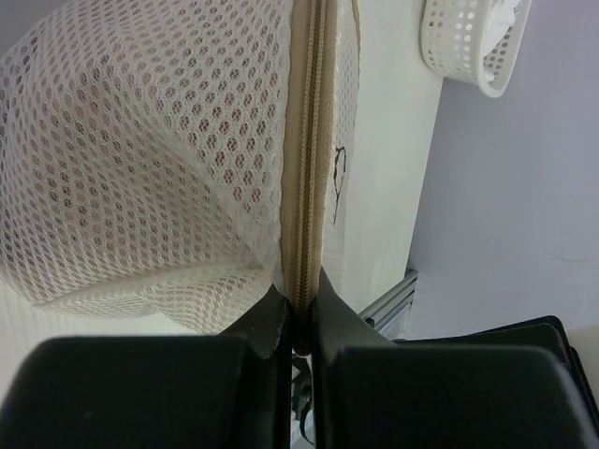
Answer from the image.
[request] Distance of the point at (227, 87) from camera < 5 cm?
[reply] No
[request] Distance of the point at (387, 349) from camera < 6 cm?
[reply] Yes
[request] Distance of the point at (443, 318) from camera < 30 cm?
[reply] No
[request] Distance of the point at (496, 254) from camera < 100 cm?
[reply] Yes
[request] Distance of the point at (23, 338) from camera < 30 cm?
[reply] Yes
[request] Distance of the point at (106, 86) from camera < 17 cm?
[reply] Yes
